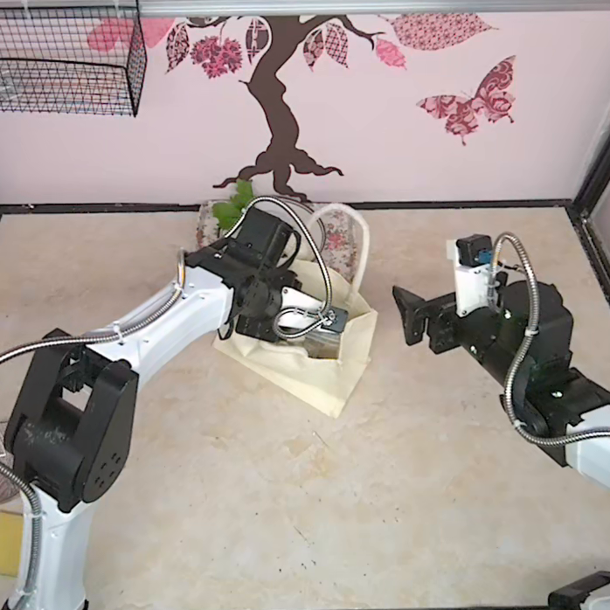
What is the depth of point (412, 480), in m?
0.898
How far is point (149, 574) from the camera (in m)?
0.817
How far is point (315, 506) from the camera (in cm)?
86.9
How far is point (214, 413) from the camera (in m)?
0.963
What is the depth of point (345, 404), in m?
0.955
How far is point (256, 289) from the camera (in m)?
0.713
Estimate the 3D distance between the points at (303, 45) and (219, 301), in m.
0.554
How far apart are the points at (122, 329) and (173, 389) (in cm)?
45.2
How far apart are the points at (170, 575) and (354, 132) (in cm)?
79.0
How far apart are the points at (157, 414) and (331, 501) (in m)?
0.284
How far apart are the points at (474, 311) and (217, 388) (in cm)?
43.5
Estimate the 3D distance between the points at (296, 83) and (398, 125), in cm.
21.4
